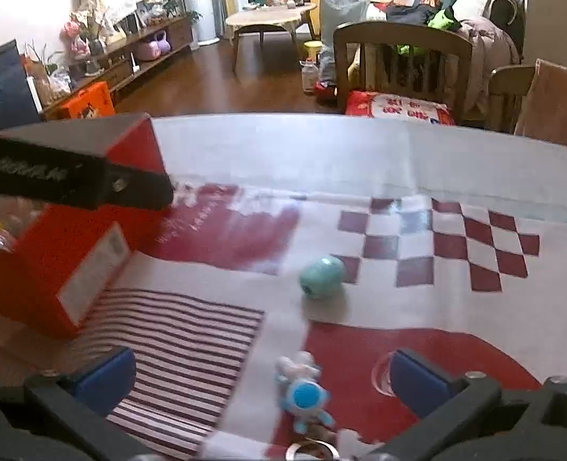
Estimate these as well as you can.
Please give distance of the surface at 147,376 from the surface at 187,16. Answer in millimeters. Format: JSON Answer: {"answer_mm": 4598}
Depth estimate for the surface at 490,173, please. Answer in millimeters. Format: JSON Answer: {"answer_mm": 443}
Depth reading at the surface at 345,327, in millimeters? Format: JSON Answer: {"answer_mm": 288}
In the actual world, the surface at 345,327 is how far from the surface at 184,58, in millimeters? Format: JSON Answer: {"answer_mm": 4314}
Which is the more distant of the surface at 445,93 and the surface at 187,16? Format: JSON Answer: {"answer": "surface at 187,16"}
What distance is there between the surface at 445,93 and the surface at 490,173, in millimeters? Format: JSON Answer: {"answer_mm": 1359}
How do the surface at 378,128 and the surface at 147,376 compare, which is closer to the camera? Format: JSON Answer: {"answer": "surface at 147,376"}
